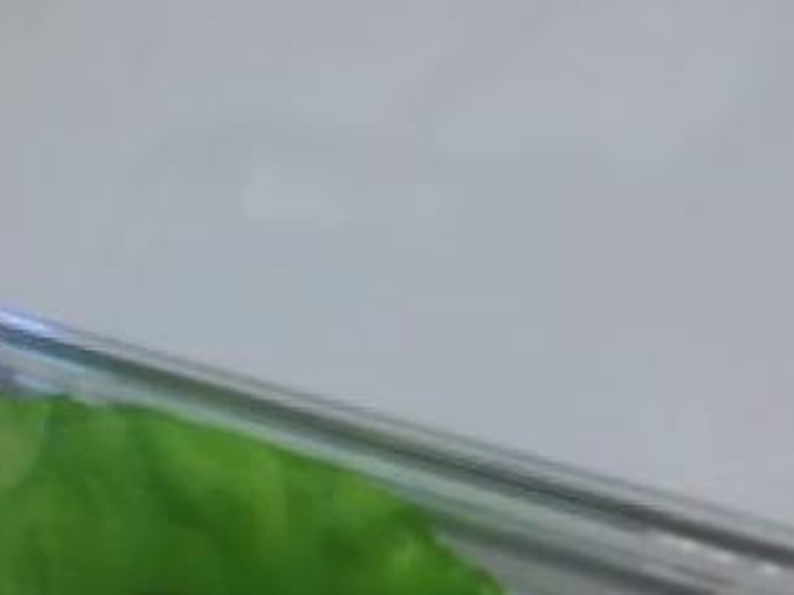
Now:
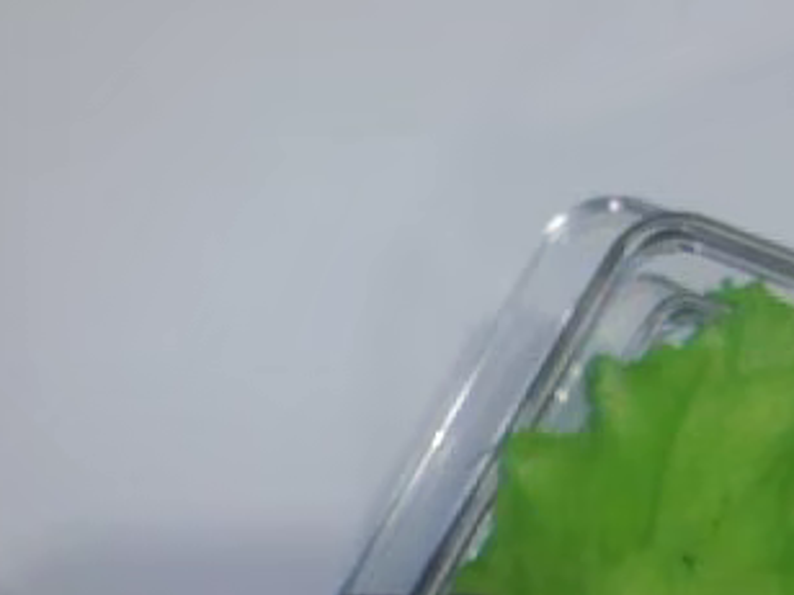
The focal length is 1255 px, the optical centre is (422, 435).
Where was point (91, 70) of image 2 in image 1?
out of view
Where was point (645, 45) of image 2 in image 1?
[102, 116]
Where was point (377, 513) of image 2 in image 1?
out of view
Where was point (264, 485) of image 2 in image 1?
out of view
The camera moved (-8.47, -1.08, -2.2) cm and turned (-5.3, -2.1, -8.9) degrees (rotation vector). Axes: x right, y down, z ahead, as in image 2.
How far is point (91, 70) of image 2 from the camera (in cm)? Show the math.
Match in image 1: out of view, so can't triangulate
Estimated depth ≈ 29.7 cm
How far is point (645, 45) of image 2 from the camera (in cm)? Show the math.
Match in image 1: (102, 116)
Lens distortion: small
Corrected for the turn = (102, 116) rotated by (5.3, 2.1, 8.9) degrees = (205, -51)
Disparity in x = 205 − 645 = -440 px
Pixels from centre = 205 − 422 = -217 px
Depth = (focal length × move right − pixels from centre × move ahead) ÷ disparity = (1255 × (-8.47) − (-217) × (-2.2)) ÷ (-440) = (-10629.85 − 477.4) ÷ (-440) = -11107.25 ÷ (-440) = 25.2 cm
